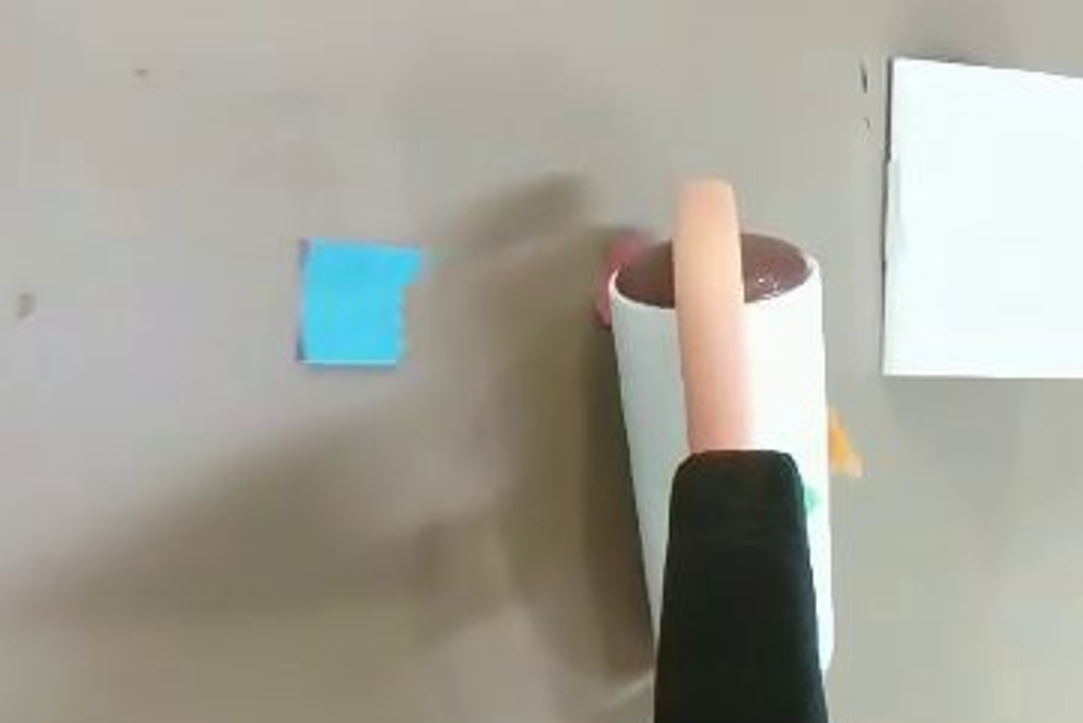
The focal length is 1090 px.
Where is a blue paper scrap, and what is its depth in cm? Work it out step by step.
Location: (355, 304)
Edges: (354, 367), (363, 241)
Size in pixels = √((363 - 354)² + (367 - 241)²) = 126 px
Actual size ≈ 2.3 cm
Distance from the camera = focal length × actual size / size in pixels = 1090 × 2.3 / 126 = 19.9 cm
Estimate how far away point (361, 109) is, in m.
0.188
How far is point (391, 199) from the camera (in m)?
0.196
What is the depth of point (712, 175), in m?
0.267
